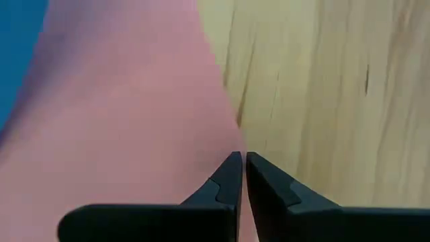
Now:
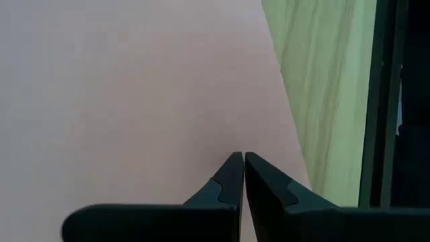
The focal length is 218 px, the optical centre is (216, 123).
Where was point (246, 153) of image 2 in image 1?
on the gripper
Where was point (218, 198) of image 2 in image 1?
on the gripper
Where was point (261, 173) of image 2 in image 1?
on the gripper
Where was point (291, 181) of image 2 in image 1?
on the gripper
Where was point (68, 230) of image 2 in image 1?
on the gripper
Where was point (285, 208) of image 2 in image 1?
on the gripper
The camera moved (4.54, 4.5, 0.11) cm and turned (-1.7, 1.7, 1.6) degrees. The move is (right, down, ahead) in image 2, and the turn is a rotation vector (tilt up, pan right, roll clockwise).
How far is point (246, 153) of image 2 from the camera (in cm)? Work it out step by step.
Same point in image 1: it moves with the camera, so can't triangulate
Estimated depth ≈ 10.1 cm
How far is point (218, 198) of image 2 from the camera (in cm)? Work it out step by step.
Same point in image 1: it moves with the camera, so can't triangulate
Estimated depth ≈ 6.0 cm
